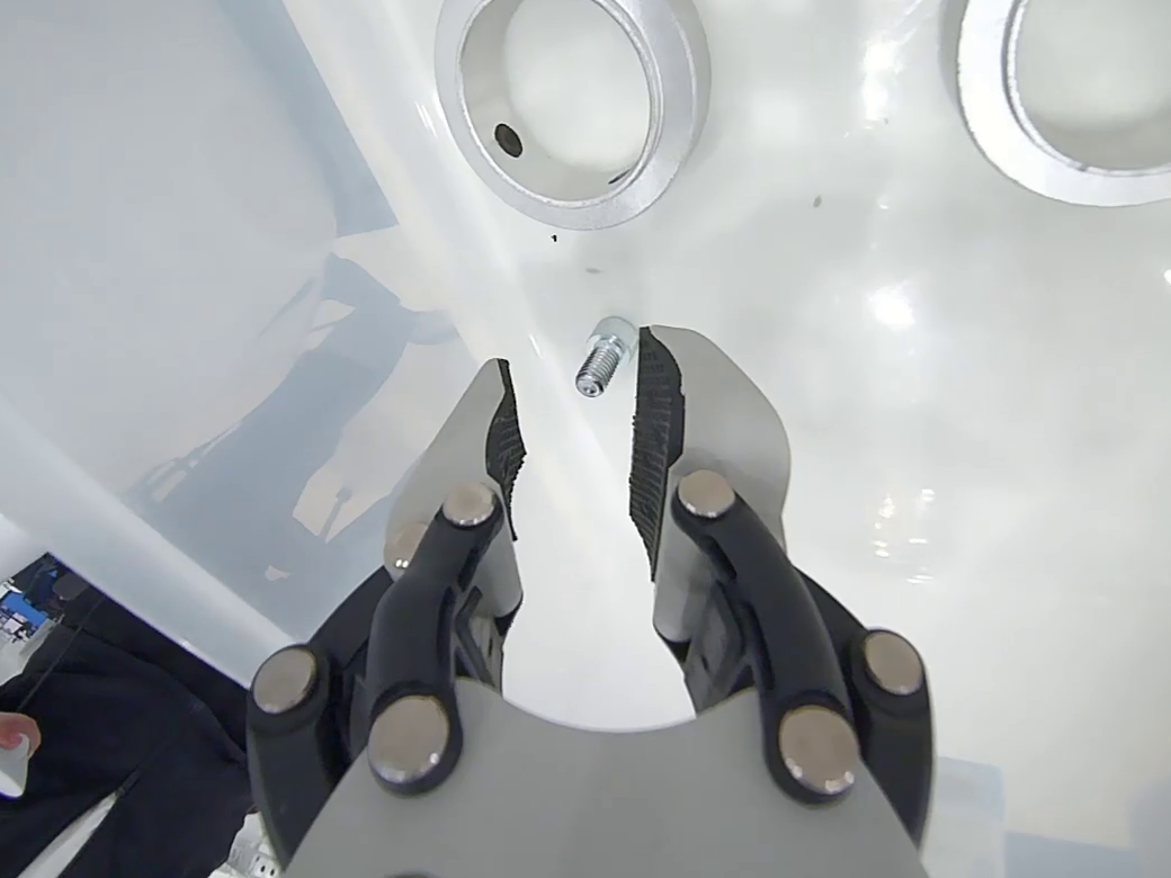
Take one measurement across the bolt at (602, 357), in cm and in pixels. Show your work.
Physical size ≈ 2.3 cm
Edge pixels: (577, 392), (629, 323)
Apparent size = √((629 - 577)² + (392 - 323)²) = 86 px
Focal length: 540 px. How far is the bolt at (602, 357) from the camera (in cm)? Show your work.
Distance from the camera = focal length × physical size / apparent size = 540 × 2.3 / 86 = 14.4 cm
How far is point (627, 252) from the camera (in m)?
0.13
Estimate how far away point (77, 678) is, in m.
0.60
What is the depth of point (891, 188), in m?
0.10
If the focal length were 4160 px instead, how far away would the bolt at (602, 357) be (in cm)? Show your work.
Distance from the camera = focal length × physical size / apparent size = 4160 × 2.3 / 86 = 111.3 cm
